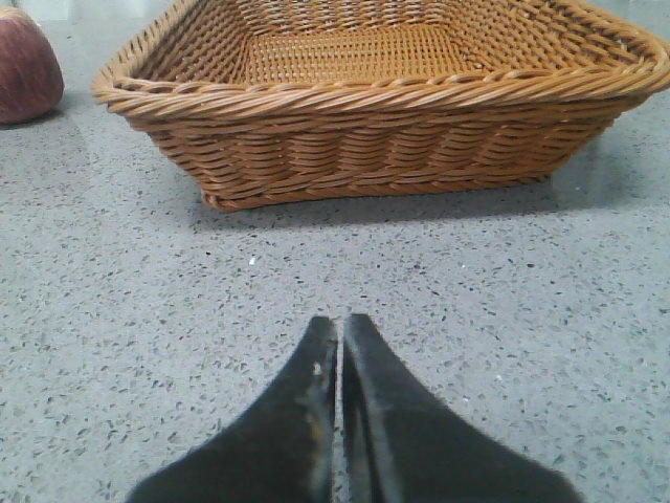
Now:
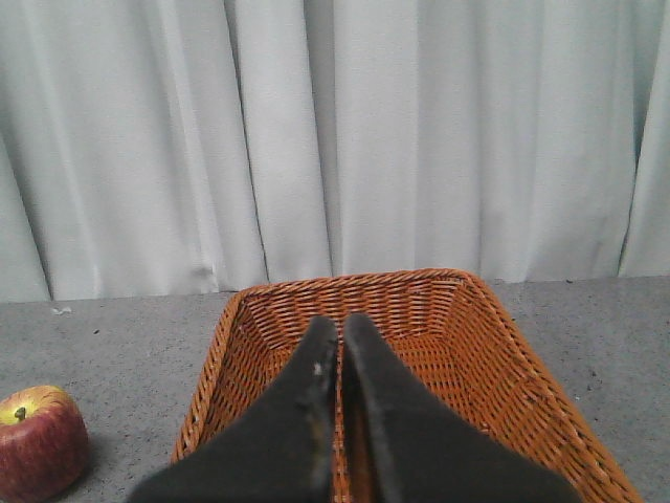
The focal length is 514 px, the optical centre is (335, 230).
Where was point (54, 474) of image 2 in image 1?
[25, 85]
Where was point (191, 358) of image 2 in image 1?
hidden
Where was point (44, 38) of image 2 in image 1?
out of view
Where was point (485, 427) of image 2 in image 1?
[477, 69]
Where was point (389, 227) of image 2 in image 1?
out of view
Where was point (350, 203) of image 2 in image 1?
out of view
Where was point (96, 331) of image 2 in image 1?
[69, 37]
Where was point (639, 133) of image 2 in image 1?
out of view
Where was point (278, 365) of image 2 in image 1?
[263, 44]
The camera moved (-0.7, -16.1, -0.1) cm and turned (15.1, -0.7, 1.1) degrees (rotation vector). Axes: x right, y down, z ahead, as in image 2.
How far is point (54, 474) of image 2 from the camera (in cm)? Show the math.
Same point in image 1: (25, 85)
Lens distortion: small
With the camera's turn undone = (25, 85) rotated by (-15.1, 0.7, -1.1) degrees = (43, 230)
Disparity in y = 230 − 474 = -244 px
Pixels from centre = 230 − 230 = 0 px
Depth = (focal length × move down − pixels from centre × move ahead) ÷ disparity = (514 × (-16.1) − 0 × (-0.1)) ÷ (-244) = (-8275.4 − 0) ÷ (-244) = -8275.4 ÷ (-244) = 33.9 cm
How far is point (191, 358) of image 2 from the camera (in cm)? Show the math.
Same point in image 1: hidden, so can't triangulate
Depth ≈ 52.0 cm
